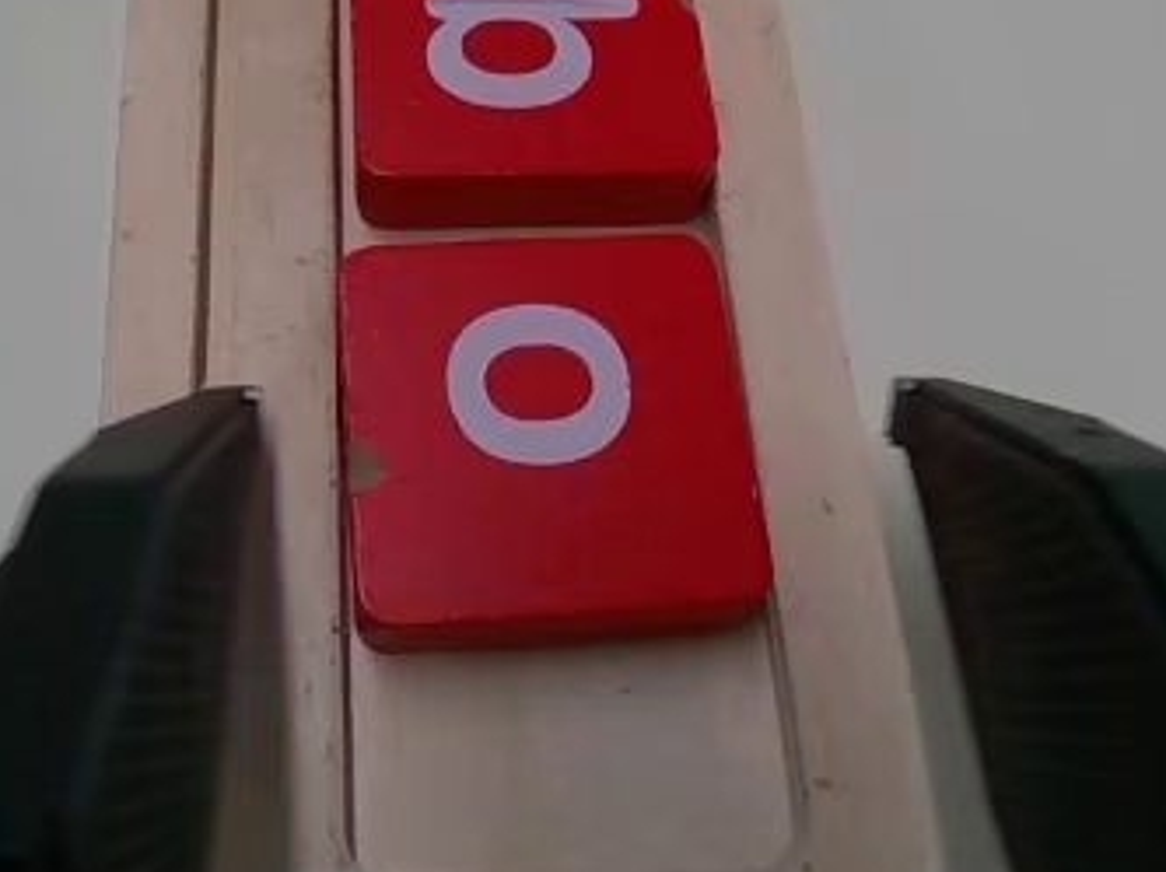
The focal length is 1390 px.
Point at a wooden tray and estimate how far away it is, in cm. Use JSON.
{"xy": [677, 800], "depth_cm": 10.3}
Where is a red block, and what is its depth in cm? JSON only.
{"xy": [551, 467], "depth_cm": 10.5}
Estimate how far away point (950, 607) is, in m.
0.10
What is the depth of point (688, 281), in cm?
11.3
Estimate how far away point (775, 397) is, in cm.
11.7
